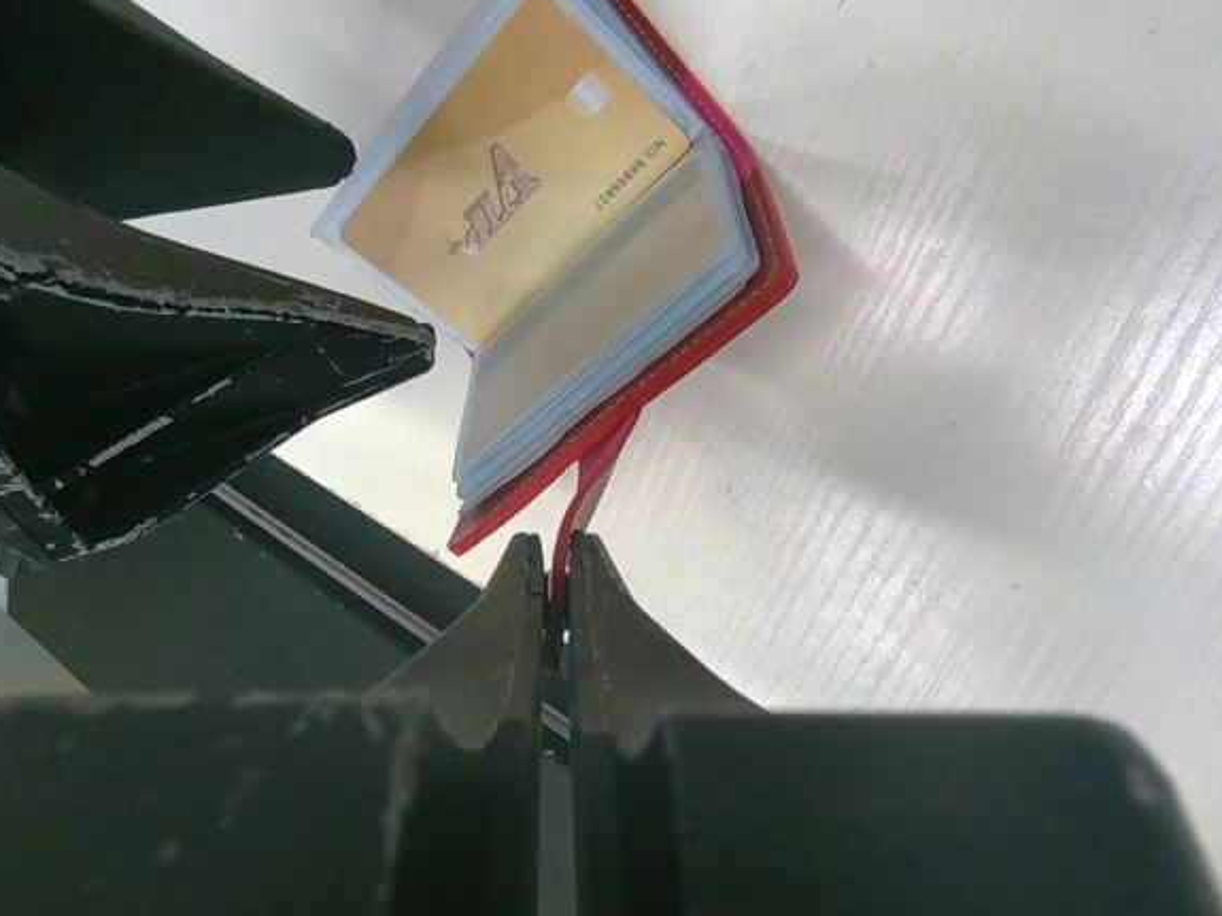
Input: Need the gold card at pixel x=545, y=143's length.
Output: 89 millimeters
